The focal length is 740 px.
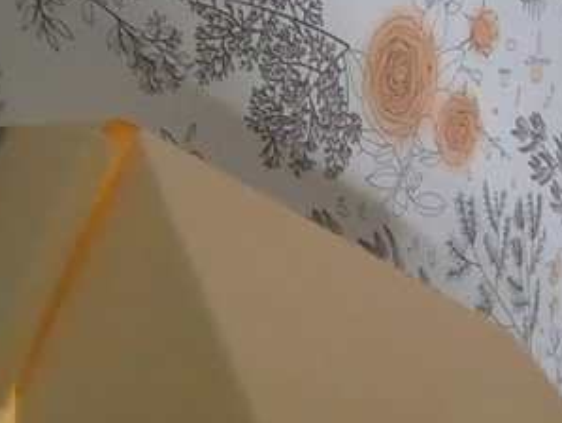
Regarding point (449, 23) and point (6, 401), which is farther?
point (449, 23)

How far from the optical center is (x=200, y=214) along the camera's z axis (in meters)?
0.12

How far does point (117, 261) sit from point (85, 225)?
0.043ft

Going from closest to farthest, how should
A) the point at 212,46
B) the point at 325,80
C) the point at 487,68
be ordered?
the point at 212,46
the point at 325,80
the point at 487,68

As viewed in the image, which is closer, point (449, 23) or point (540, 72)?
point (449, 23)

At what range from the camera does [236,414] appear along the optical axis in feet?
0.28

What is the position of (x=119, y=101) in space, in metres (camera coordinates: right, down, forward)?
(-0.037, -0.025, 0.167)

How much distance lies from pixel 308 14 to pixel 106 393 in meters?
0.14

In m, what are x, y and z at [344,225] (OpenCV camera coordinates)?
(0.020, 0.004, 0.231)

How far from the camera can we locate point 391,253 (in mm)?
252

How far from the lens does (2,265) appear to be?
12.8cm

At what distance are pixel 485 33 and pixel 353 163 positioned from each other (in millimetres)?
89

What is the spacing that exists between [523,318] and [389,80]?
0.15 m

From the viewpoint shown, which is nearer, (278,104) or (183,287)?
(183,287)

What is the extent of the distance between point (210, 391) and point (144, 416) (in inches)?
0.41

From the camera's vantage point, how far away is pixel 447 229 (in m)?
0.28

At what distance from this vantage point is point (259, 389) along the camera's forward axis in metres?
0.09

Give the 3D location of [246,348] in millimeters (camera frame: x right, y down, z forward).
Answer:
(-5, 18, 96)

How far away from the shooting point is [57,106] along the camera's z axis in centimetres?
15.6

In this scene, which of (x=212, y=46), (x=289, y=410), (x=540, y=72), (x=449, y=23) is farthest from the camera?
(x=540, y=72)

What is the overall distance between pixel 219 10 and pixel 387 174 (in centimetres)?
8.7

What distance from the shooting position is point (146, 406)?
3.71 inches

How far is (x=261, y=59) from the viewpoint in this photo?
197 millimetres
